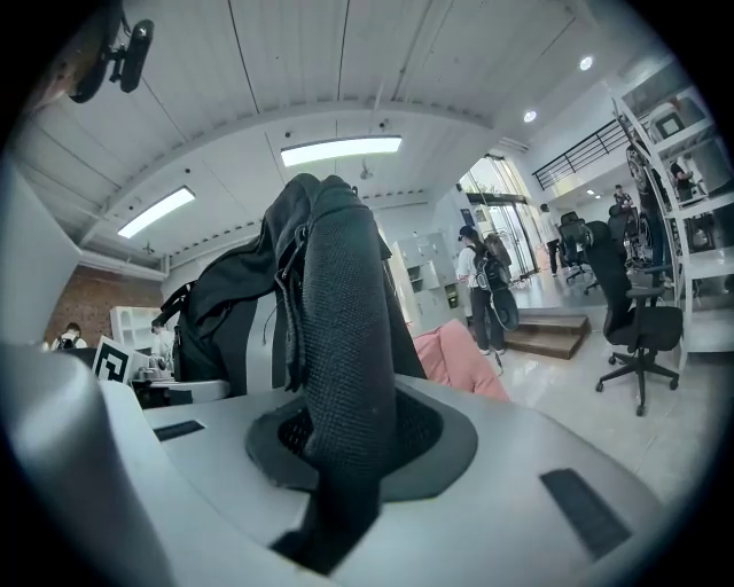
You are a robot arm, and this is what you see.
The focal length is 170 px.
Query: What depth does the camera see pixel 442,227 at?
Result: Pixel 442,227 sits about 3.49m away.
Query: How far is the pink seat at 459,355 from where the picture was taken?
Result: Looks like 0.69m.
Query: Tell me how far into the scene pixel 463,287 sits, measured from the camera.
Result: 2.80m or so.
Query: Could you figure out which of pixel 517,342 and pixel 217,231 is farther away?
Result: Pixel 217,231, by depth.
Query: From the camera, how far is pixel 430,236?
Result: It's roughly 2.91m from the lens.
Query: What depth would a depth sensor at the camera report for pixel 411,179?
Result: Approximately 2.83m.
